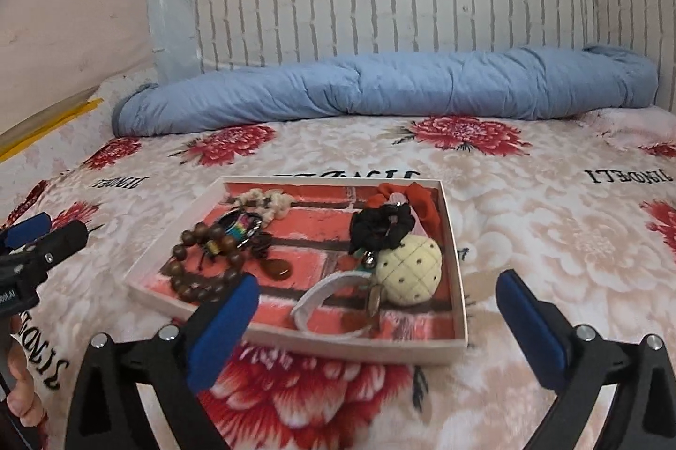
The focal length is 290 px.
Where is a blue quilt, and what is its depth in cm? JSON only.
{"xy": [522, 82], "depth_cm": 68.0}
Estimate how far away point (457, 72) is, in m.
0.726
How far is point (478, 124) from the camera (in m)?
0.678
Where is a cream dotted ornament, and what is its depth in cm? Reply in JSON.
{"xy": [410, 269], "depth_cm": 23.0}
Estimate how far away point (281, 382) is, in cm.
17.8
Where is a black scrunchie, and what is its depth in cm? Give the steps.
Pixel: (373, 232)
Endpoints: (349, 230), (414, 224)
Size in the image = √((414 - 349)² + (230 - 224)²) = 65 px
Actual size ≈ 6.3 cm
Distance = focal length · actual size / size in the image = 290 · 6.3 / 65 = 28.1 cm
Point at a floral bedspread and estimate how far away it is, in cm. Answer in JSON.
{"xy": [415, 428], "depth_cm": 14.4}
